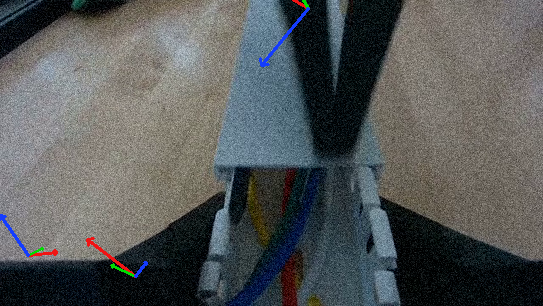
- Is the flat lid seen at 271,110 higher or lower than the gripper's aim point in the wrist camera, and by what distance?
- up by 36 millimeters
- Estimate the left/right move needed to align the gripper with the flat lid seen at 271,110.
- left by 11 millimeters
